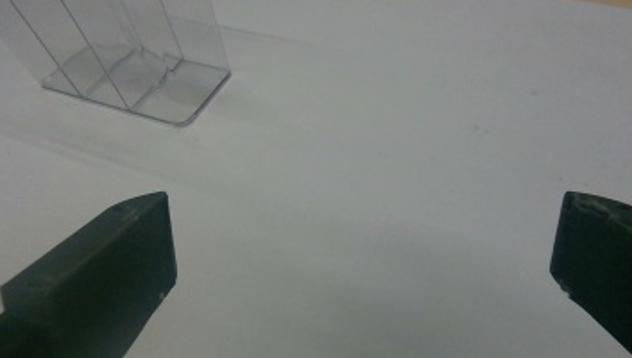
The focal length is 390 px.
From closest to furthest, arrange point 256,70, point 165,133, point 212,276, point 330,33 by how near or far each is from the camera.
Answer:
1. point 212,276
2. point 165,133
3. point 256,70
4. point 330,33

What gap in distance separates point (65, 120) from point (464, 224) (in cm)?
25.0

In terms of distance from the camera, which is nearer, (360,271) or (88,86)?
(360,271)

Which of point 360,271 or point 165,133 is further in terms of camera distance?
point 165,133

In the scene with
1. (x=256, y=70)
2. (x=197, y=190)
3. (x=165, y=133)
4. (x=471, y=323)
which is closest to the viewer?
(x=471, y=323)

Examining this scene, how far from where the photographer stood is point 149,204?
79mm

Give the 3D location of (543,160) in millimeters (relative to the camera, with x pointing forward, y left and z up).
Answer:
(205, -122, 10)

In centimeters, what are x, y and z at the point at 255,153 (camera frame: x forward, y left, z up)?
(22.4, 3.5, 1.5)

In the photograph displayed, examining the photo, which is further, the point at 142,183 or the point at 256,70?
the point at 256,70

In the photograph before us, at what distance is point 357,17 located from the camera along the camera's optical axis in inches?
11.92

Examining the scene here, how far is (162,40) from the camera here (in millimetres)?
215

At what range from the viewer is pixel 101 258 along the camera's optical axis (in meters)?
0.065

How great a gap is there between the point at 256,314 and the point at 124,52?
15.6cm

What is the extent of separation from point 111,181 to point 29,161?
0.059 meters

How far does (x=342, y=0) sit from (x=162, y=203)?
0.287 m

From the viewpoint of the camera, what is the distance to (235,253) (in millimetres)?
186

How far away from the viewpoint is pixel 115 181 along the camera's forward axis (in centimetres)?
21.8

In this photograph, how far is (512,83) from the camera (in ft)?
0.798

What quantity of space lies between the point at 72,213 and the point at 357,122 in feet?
0.538

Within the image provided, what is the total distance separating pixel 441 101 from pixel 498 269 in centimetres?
11.1

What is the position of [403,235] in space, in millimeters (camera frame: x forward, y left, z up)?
(185, -42, -27)

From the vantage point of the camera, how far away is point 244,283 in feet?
0.577

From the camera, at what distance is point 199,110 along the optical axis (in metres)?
0.250
